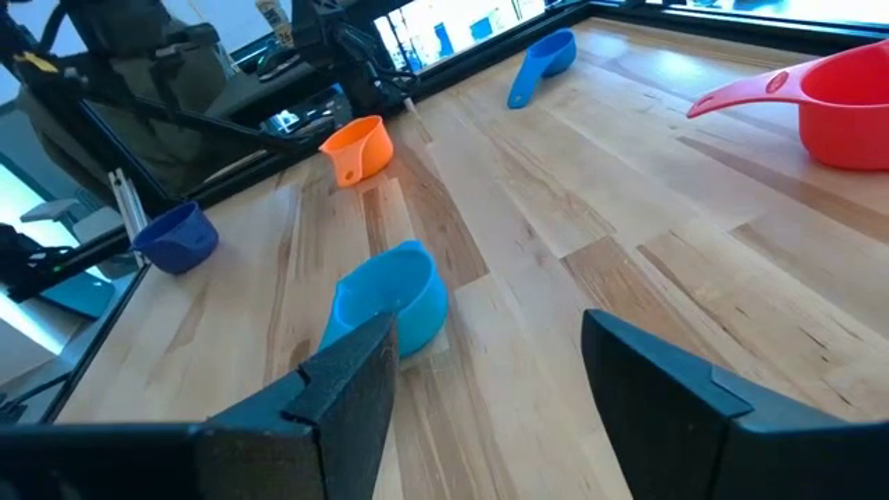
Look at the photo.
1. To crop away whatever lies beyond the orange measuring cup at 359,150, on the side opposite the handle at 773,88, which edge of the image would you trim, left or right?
left
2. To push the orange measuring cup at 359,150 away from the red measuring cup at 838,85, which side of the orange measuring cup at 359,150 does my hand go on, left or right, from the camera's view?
right
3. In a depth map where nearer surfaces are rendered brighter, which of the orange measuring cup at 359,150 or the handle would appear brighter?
the handle
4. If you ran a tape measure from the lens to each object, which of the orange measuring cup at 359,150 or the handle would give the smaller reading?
the handle
